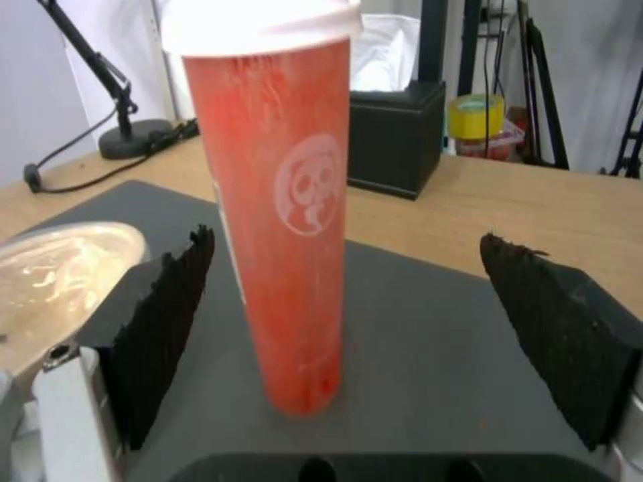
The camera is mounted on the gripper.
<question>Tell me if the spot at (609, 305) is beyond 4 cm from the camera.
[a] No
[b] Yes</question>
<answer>b</answer>
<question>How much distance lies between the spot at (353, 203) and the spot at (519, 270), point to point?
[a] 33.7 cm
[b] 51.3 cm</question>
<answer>a</answer>
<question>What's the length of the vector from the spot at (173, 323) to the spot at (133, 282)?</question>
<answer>1.5 cm.</answer>
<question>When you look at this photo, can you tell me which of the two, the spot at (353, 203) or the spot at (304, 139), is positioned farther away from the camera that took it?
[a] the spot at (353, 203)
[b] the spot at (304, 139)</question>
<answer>a</answer>
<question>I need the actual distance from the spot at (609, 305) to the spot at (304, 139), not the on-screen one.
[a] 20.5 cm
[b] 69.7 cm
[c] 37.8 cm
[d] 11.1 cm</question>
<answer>d</answer>
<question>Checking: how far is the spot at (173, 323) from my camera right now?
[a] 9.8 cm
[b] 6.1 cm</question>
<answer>a</answer>
